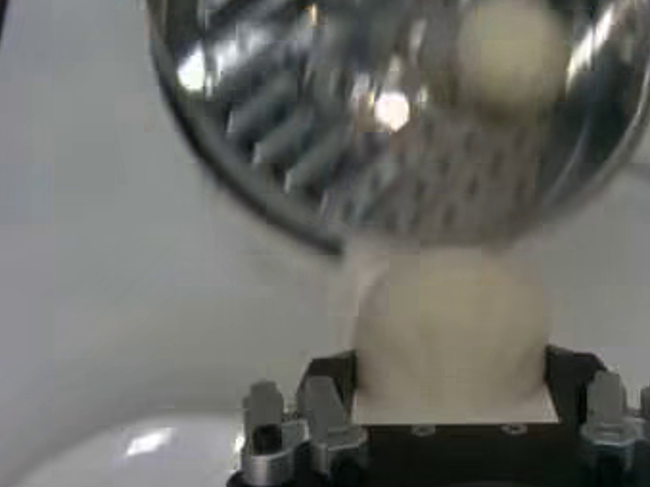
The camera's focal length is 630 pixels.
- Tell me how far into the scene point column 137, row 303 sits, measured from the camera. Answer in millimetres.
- 500 millimetres
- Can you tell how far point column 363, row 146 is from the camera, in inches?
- 15.3 inches
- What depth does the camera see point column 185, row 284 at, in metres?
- 0.506 metres
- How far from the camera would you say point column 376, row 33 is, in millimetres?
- 399 millimetres
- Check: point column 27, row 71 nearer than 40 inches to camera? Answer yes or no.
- Yes
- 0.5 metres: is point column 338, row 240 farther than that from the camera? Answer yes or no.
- No
